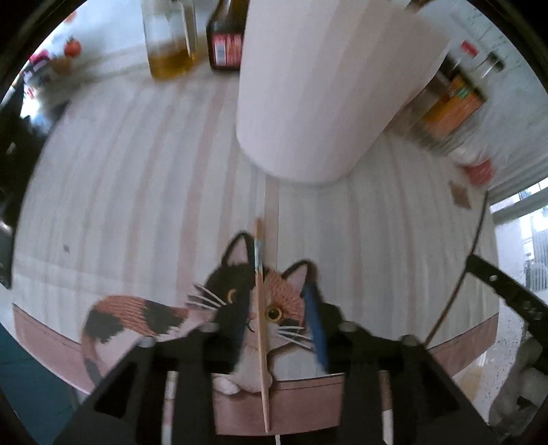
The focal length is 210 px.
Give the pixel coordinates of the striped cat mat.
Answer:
[113, 164]

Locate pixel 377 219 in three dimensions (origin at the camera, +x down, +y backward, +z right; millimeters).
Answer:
(-17, -248, 132)

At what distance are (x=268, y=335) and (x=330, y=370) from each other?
0.139 metres

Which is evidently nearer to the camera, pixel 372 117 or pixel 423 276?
pixel 372 117

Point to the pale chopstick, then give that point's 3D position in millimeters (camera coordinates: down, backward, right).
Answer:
(261, 308), at (75, -199, -14)

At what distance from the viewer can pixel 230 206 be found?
0.714ft

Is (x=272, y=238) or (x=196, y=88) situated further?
(x=196, y=88)

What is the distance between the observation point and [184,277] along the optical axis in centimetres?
19.3

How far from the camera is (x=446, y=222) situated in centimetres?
27.8

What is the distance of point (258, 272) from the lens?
20.7cm

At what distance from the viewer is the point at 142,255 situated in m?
0.190

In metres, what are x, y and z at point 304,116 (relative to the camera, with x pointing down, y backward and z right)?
(-0.080, -0.128, 0.020)

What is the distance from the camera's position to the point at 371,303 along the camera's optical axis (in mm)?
221

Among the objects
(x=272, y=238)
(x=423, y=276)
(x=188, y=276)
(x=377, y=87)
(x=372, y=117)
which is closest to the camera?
(x=377, y=87)

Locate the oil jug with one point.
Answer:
[170,41]

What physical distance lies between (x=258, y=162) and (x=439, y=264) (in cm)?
30.9

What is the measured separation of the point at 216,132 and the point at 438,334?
0.439 meters

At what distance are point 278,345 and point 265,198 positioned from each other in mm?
157

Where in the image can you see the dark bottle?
[224,45]

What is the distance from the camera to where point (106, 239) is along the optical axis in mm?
184

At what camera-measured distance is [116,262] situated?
181mm
